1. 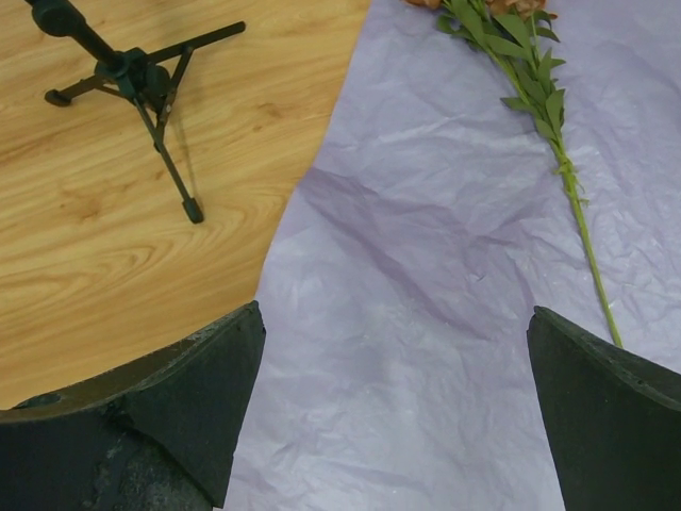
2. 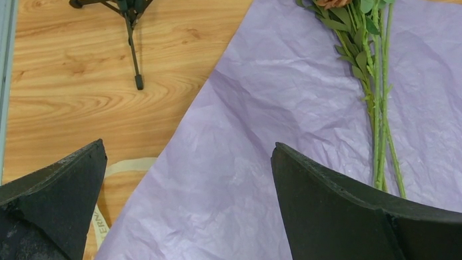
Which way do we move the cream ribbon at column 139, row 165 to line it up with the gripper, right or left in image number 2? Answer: right
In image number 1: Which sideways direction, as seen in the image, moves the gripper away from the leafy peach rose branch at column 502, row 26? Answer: left
